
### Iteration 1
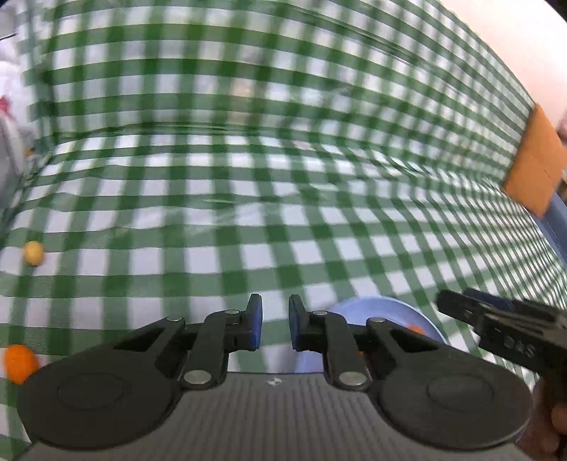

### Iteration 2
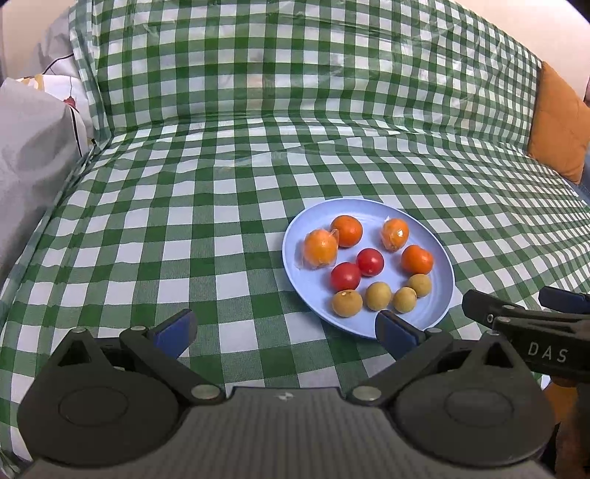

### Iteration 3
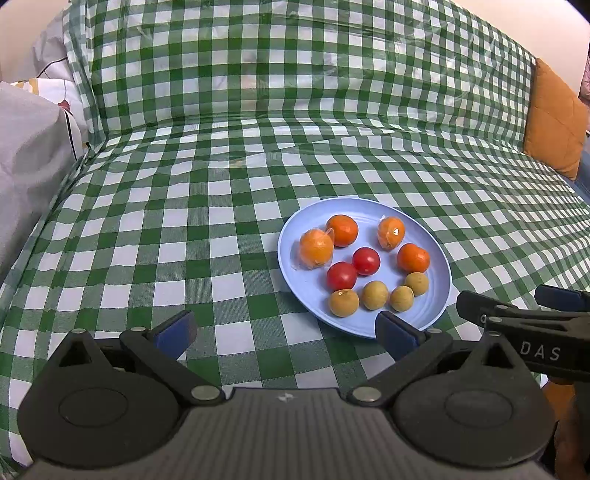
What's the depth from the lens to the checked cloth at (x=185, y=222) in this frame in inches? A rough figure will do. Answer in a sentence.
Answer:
That's 13 inches.
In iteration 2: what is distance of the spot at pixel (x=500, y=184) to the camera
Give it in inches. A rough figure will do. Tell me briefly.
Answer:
Close to 20 inches.
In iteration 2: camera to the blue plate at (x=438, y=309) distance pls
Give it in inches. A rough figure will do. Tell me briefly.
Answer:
Estimated at 10 inches.
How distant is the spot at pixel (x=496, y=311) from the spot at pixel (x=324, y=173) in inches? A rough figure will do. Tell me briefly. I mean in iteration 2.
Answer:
Around 14 inches, point to point.
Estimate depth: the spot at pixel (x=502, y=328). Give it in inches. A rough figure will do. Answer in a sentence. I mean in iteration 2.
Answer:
Its depth is about 4 inches.
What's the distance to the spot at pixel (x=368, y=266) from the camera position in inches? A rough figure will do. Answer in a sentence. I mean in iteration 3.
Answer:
It's roughly 11 inches from the lens.
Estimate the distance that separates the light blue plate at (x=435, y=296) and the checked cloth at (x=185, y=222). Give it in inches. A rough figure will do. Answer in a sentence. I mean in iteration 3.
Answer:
I get 12 inches.
